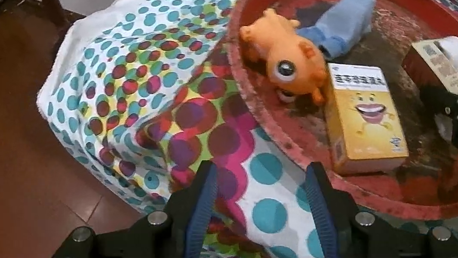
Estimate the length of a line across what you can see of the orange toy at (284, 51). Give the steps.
Actual size: about 7.5 cm
Opposite edges: (253, 22), (322, 87)
Apparent size = sqrt((322 - 253)^2 + (87 - 22)^2) = 95 px
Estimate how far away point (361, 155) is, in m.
0.163
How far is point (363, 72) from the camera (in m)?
0.207
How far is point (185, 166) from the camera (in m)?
0.182
